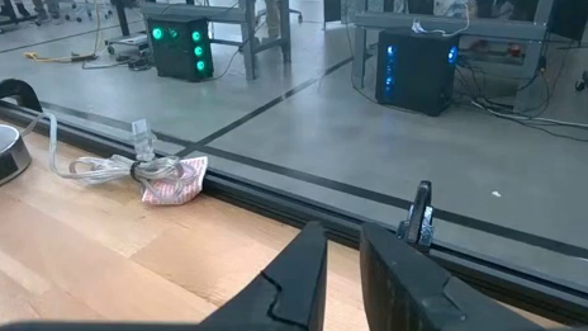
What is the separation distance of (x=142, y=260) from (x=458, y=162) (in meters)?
1.811

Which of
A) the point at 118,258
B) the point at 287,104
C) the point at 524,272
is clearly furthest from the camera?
the point at 287,104

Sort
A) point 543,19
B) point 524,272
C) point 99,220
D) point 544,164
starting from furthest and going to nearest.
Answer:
point 543,19 → point 544,164 → point 99,220 → point 524,272

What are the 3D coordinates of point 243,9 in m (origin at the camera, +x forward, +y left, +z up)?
(2.749, 0.325, 1.015)

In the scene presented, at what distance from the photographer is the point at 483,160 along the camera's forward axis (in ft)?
6.306

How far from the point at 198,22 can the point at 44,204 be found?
285.1 centimetres

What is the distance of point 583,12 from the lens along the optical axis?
2354 mm

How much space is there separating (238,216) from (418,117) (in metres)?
2.180

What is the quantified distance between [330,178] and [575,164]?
1148 millimetres

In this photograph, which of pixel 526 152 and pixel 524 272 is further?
pixel 526 152

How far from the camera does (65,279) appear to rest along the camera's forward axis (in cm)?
31.8

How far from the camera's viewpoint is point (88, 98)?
9.462 ft

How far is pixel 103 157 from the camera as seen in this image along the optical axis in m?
0.493

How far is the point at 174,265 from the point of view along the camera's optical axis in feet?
1.073

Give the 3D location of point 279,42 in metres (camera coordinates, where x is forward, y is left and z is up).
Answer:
(3.443, 0.117, 1.006)

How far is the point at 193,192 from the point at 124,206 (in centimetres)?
7.1

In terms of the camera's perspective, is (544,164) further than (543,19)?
No

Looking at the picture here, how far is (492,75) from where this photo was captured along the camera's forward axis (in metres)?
2.847

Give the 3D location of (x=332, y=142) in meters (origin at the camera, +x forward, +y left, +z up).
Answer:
(2.156, -0.203, 0.116)

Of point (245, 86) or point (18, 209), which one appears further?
point (245, 86)

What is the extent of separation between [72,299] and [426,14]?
2635mm

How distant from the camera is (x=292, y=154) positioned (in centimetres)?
205.9

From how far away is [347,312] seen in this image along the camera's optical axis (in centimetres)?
28.1
